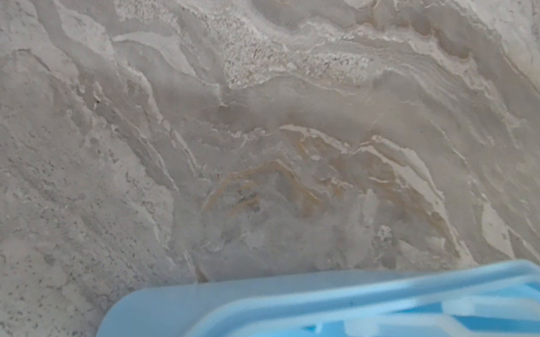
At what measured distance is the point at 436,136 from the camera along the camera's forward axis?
0.265 meters

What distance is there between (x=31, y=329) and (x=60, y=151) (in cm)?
6.0

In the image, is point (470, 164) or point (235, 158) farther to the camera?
point (470, 164)

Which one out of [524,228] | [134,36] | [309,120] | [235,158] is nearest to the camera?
[134,36]

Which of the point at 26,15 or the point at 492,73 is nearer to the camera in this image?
the point at 26,15

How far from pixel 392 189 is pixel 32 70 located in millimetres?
185

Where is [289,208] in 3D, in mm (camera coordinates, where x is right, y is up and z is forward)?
(7, -18, 198)

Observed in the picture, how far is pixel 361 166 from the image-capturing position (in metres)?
0.228

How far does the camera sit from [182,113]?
0.172 meters

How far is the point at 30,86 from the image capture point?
5.33 inches

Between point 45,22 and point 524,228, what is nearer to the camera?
point 45,22

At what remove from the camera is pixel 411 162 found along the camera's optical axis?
0.250 m

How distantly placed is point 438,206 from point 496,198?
51 millimetres

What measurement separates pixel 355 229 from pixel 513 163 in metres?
0.137

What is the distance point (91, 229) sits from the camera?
0.143 metres

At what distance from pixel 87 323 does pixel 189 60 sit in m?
0.110

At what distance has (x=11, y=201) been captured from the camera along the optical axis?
0.127 m

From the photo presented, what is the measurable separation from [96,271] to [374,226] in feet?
0.468

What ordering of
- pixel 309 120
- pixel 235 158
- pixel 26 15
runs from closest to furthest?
pixel 26 15
pixel 235 158
pixel 309 120

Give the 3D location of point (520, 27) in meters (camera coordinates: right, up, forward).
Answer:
(0.159, 0.088, 0.329)

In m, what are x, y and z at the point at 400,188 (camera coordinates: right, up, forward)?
(0.065, -0.010, 0.242)

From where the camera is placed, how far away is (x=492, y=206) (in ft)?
0.935

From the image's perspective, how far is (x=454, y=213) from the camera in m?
0.264
